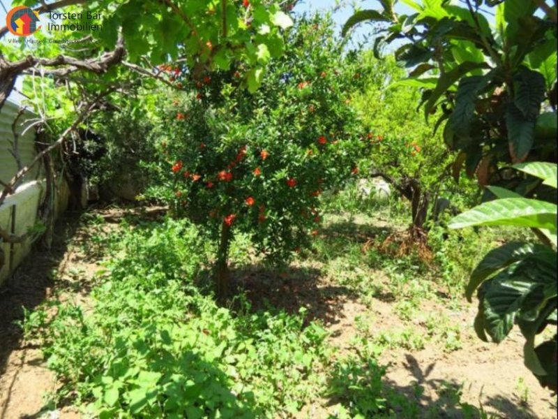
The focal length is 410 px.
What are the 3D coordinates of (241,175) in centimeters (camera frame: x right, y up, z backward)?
(-41, 37, -445)

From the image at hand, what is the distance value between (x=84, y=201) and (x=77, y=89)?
4745mm

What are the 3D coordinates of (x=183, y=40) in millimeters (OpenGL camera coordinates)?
(-543, 958, -2307)

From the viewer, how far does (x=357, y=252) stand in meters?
7.01

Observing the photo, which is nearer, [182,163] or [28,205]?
[182,163]

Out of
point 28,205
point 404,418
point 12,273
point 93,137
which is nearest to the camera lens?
point 404,418

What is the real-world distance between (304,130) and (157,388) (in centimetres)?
301

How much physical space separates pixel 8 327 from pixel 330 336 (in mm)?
3259

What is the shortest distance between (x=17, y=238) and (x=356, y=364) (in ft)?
12.6

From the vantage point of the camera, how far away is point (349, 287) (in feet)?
19.1

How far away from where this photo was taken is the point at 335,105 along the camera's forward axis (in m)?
4.73

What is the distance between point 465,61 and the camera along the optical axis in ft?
4.77

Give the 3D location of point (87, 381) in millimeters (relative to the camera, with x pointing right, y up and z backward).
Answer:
(-1449, -1301, -3080)

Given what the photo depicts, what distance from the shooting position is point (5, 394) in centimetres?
307

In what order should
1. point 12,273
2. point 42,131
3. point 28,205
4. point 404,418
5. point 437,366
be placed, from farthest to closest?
point 42,131, point 28,205, point 12,273, point 437,366, point 404,418

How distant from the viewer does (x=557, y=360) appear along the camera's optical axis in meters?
1.04

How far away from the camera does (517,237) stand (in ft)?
28.7

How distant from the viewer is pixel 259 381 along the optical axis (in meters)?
3.36

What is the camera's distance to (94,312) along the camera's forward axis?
13.0 ft

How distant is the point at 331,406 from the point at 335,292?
247 centimetres

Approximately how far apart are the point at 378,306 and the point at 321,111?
257cm

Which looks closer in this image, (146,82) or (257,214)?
(257,214)

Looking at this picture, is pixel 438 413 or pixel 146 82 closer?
pixel 438 413
